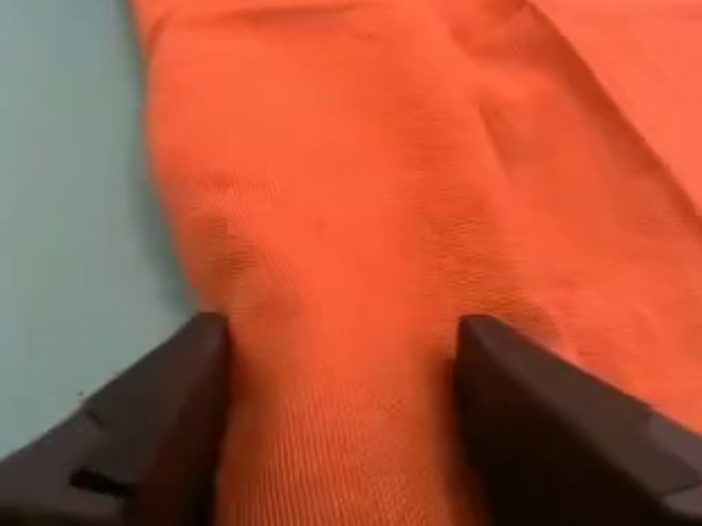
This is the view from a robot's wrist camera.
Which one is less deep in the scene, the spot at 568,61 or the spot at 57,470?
Pretty sure it's the spot at 57,470.

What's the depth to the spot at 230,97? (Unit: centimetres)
Maybe 13.8 cm.

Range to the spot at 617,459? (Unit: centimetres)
Estimated at 6.9 cm.

